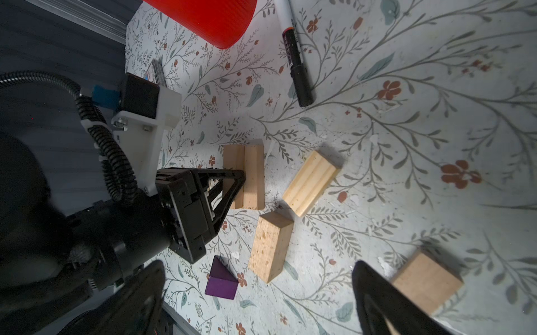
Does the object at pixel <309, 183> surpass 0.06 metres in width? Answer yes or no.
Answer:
No.
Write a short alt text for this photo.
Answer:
Robot gripper among wooden blocks on a floral cloth.
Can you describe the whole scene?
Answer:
A black robot arm comes in from the left, with its gripper beside some light wooden blocks on a pale surface printed with vines and flowers. A purple block, a marker and part of a smooth red object are also on the surface. Dark grey fabric hangs in the background at the upper left.
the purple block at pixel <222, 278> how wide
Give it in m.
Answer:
0.041 metres.
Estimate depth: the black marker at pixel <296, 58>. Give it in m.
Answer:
0.197 metres.
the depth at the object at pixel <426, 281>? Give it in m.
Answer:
0.130 metres.
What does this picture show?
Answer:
A black robot arm with a gripper reaches over a floral-patterned surface that holds wooden blocks, a purple block, a marker and part of a red object.
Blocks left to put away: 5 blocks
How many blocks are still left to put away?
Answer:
5 blocks
